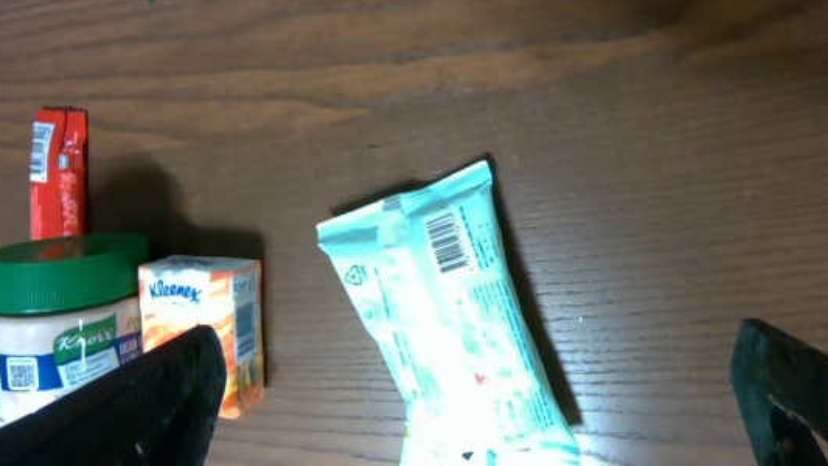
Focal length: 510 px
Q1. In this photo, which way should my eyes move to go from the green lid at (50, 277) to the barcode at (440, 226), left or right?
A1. Right.

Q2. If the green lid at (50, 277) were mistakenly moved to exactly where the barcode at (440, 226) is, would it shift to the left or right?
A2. Right.

